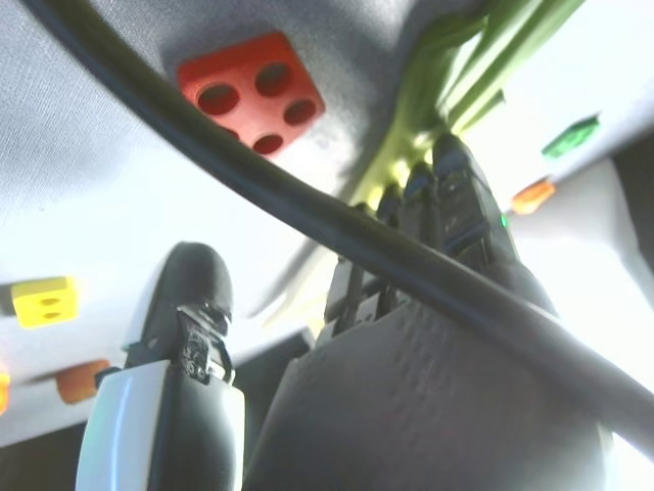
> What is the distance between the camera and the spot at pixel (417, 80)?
13.0cm
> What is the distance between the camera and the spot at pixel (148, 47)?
8.9cm
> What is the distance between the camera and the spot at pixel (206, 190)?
15.6cm
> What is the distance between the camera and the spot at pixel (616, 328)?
50.7cm
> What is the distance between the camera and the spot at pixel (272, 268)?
29.2cm
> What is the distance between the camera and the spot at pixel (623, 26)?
17.3cm
